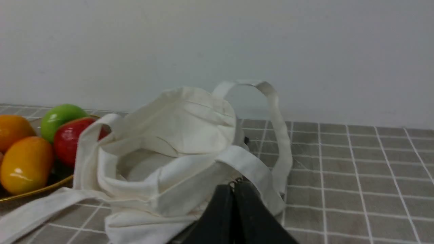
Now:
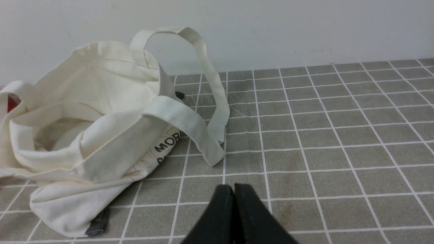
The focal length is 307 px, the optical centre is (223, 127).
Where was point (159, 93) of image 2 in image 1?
[233, 142]
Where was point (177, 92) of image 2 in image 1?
[244, 138]
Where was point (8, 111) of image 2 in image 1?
[99, 139]
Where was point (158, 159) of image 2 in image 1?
hidden
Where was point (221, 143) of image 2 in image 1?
[282, 194]
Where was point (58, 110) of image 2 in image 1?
[139, 141]
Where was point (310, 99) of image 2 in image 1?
[377, 161]
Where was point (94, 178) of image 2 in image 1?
[164, 212]
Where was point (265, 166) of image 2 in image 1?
[325, 226]
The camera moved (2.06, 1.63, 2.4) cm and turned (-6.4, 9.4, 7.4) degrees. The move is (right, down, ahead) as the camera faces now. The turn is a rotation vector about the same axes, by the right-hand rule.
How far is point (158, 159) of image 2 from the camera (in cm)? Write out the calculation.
Same point in image 1: hidden, so can't triangulate
Depth ≈ 37.2 cm
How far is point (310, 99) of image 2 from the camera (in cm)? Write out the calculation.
Same point in image 1: (377, 161)
Lens distortion: small
Without the rotation = (377, 161) rotated by (6.4, -9.4, -7.4) degrees = (319, 110)
Disparity in y = 110 − 99 = 11 px
Pixels from centre = 110 − 127 = -17 px
Depth = (focal length × move down − pixels from centre × move ahead) / disparity = (307 × 1.63 − (-17) × 2.4) / 11 = (500.41 − (-40.8)) / 11 = 541.21 / 11 = 49.2 cm
